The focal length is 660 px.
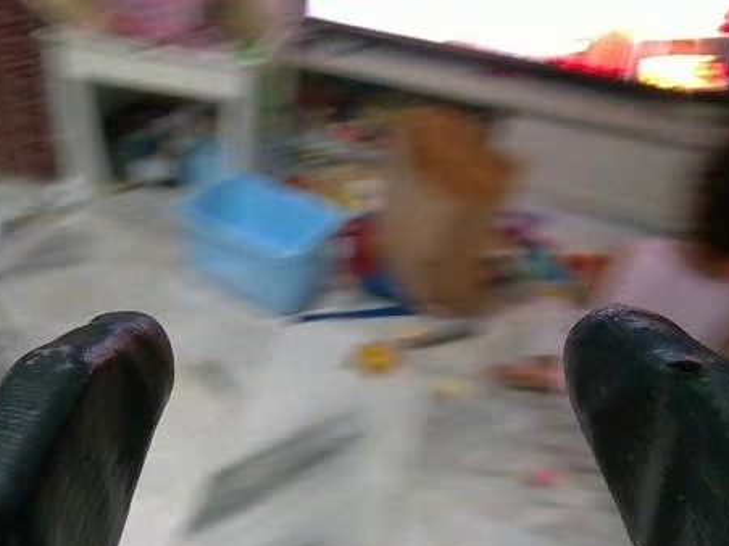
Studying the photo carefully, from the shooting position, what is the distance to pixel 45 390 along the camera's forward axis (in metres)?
0.066

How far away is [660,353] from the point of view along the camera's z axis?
82 mm

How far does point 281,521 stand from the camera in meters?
0.977

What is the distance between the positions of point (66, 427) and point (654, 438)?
0.219ft

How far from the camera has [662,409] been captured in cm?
7.8

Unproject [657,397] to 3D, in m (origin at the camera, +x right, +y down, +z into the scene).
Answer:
(0.035, 0.015, 0.079)

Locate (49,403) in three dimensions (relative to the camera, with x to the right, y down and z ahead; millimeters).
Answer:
(-32, 13, 65)

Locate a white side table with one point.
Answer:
[157, 68]

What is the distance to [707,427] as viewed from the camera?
0.070 m

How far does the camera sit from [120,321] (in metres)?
0.091

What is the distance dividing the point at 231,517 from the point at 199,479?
0.088 metres

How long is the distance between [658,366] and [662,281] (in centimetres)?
108.9

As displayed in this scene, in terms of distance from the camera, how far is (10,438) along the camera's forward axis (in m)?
0.060

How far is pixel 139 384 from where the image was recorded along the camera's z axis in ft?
0.285
